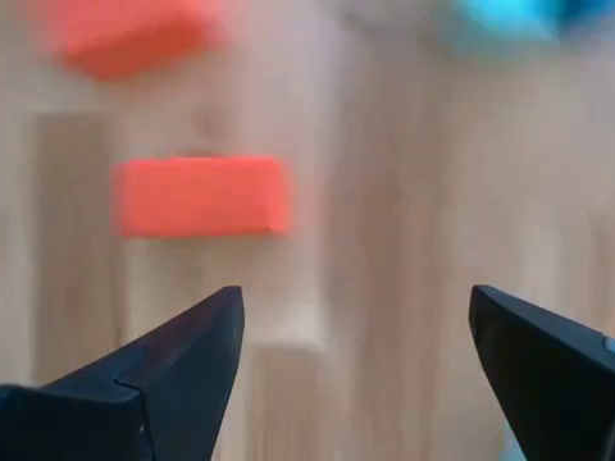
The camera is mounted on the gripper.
From where this photo was taken, how far away is the surface at (251, 382)? Answer: 18.7 cm
What depth does the camera see the surface at (203, 419) at? Answer: 8.2 cm
What's the camera's distance to the surface at (200, 54)? Answer: 18.6 cm
What is the Euclidean distance between the surface at (65, 247) and the surface at (4, 359)? Answer: 5.9 cm
What distance separates the surface at (28, 302) from the camera? Answer: 19.3 cm
What depth does the camera see the surface at (541, 65) at? Answer: 17.6 cm
